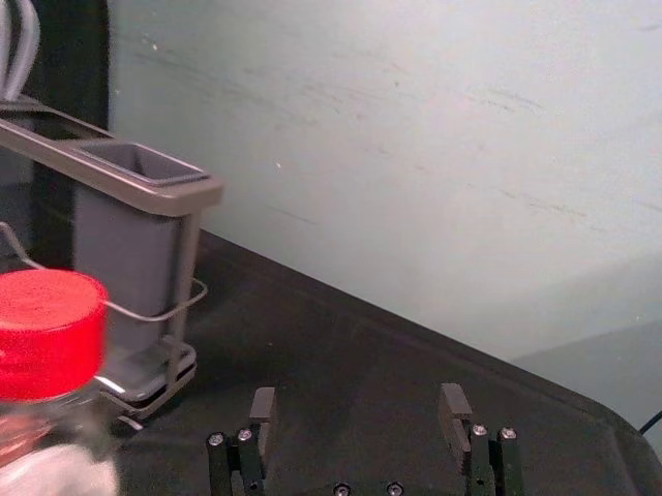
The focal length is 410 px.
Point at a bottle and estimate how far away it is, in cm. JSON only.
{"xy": [47, 398], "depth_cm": 9.8}
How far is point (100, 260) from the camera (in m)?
0.247
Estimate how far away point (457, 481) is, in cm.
30.4
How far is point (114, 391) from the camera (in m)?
0.264
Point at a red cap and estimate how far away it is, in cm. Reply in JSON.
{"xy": [52, 309], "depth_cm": 9.6}
